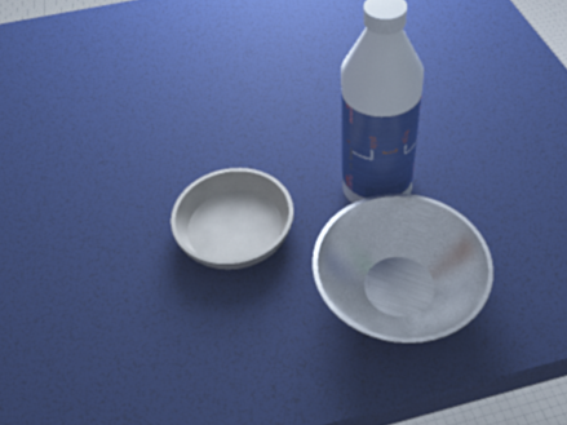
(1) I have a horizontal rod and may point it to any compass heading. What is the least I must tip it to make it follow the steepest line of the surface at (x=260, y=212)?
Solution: 0°
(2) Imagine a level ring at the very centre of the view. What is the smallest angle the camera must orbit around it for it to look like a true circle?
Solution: 39°
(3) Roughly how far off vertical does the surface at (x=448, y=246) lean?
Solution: 50°
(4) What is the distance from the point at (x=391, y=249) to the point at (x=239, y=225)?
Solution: 5.2 inches
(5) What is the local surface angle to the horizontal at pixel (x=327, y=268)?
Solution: 47°
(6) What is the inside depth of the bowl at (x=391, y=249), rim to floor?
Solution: 1.3 inches
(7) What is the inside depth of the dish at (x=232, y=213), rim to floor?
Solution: 0.7 inches
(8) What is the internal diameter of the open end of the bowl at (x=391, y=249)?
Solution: 5.0 inches
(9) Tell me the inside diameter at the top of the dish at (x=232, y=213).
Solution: 3.8 inches
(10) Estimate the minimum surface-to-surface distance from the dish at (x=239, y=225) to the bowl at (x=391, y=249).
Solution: 1.4 inches
